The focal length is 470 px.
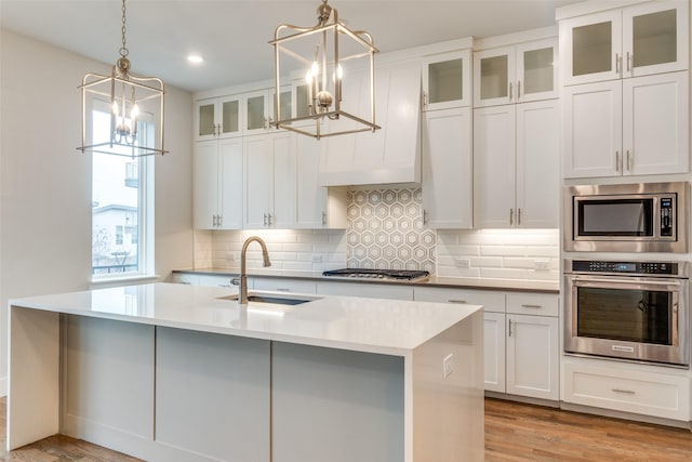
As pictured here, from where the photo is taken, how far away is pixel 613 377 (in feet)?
10.5

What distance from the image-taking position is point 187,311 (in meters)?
2.33

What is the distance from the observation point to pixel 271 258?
5.23 meters

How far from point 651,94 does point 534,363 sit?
201 cm

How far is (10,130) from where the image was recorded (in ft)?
12.0

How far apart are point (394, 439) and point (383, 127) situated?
2.80m

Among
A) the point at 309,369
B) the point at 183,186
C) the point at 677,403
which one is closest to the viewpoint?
the point at 309,369

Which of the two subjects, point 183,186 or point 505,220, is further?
point 183,186

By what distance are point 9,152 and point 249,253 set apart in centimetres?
241

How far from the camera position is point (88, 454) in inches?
107

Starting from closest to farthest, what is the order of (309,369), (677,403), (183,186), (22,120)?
(309,369), (677,403), (22,120), (183,186)

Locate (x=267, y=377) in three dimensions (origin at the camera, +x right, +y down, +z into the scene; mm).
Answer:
(-375, 699, 2250)

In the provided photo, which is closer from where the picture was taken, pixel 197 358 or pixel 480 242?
pixel 197 358

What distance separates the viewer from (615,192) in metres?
3.19

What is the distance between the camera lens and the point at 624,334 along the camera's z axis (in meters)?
3.16

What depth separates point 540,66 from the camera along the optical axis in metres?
3.68

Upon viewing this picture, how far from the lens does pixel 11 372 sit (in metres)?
2.79

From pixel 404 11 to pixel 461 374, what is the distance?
98.6 inches

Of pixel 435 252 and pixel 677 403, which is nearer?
pixel 677 403

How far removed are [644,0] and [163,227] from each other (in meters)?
4.58

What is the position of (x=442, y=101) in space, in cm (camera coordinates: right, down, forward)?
(81, -109, 394)

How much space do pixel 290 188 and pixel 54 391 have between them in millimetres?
2593

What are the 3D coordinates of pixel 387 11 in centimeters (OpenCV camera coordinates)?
(29, -154, 331)
